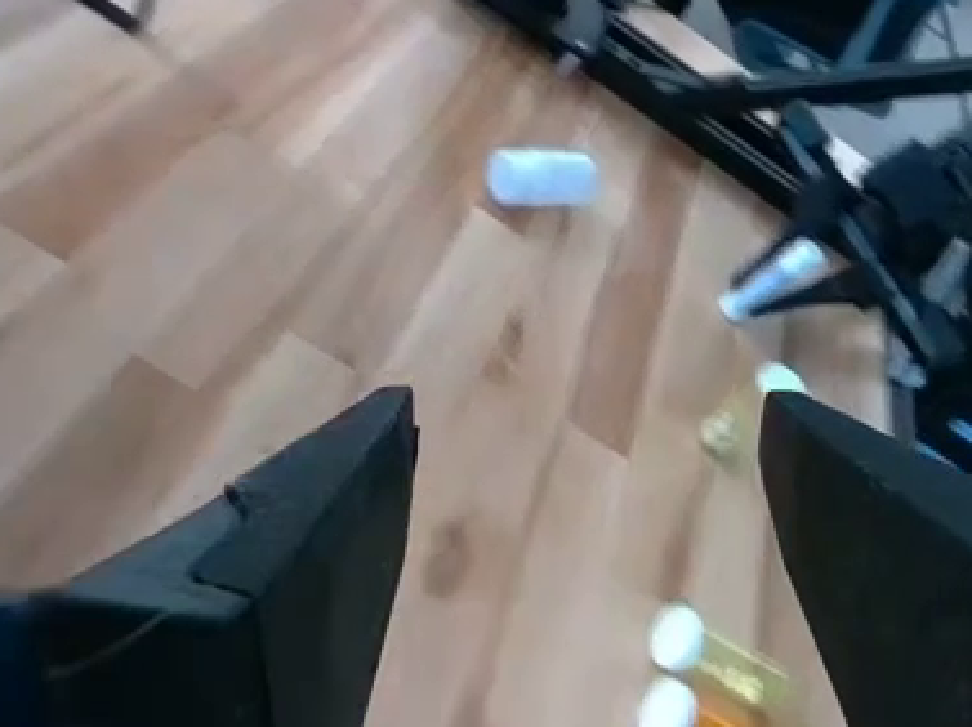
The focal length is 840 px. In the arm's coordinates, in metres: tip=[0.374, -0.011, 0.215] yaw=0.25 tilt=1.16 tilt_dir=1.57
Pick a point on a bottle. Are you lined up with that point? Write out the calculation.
Bottle: pixel (537, 176)
Where the gripper would land if lowered straight down: below the image
Offset right in the image: about 0.107 m
Offset up in the image: about 0.321 m
Image right, in the arm's axes = (cos(yaw), sin(yaw)) = (cos(0.25), sin(0.25)) = (0.969, 0.247)
Image up, in the arm's axes = (-sin(yaw), cos(yaw)) = (-0.247, 0.969)
Move = offset right * image right + offset up * image up = 0.107 * (0.969, 0.247) + 0.321 * (-0.247, 0.969) = (0.024, 0.337) m
New position = tip + move = (0.374, -0.011) + (0.024, 0.337) = (0.398, 0.326) m
Distance to move = sqrt(0.024^2 + 0.337^2) = 0.338 m
Lined up (within 0.02 m)? 0.338 >= 0.02, so no
